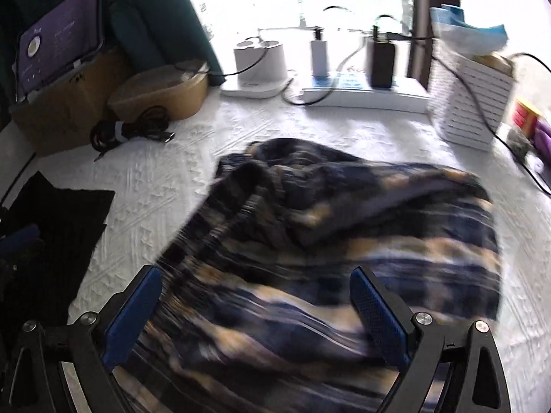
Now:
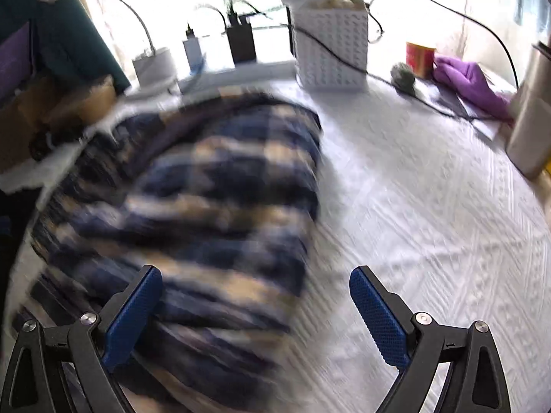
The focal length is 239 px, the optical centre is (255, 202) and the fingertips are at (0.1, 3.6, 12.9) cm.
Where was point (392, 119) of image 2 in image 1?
[515, 195]
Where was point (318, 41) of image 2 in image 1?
[472, 96]
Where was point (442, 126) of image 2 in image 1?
[544, 206]
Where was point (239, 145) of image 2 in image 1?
[469, 251]
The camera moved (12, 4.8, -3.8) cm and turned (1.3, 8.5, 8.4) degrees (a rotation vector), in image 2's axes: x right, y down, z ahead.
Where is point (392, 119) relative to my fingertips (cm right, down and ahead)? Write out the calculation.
Same point in image 1: (515, 195)
Lens distortion: too large to triangulate
Depth by eye ≈ 22.8 cm
Right of the camera ≈ 15.6 cm
Down from the camera ≈ -9.5 cm
From the fingertips = (right, down, depth) - fingertips = (15.6, -9.5, 22.8) - (0.1, 3.6, 12.9) = (15.5, -13.1, 9.9) cm
Would closing now pinch that exact spot? no
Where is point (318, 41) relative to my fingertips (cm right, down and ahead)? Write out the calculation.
Same point in image 1: (472, 96)
Lens distortion: too large to triangulate
Depth by eye ≈ 22.6 cm
Right of the camera ≈ 7.3 cm
Down from the camera ≈ -18.9 cm
From the fingertips = (right, down, depth) - fingertips = (7.3, -18.9, 22.6) - (0.1, 3.6, 12.9) = (7.2, -22.5, 9.7) cm
Would closing now pinch that exact spot? no
